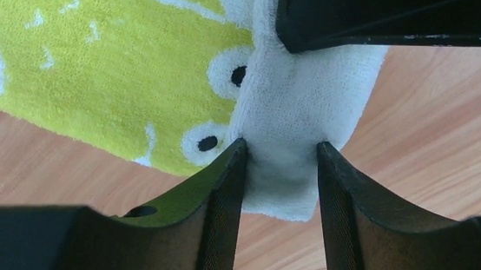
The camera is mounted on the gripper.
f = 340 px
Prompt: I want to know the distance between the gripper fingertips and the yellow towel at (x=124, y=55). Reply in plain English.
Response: The distance from the fingertips to the yellow towel at (x=124, y=55) is 76 millimeters.

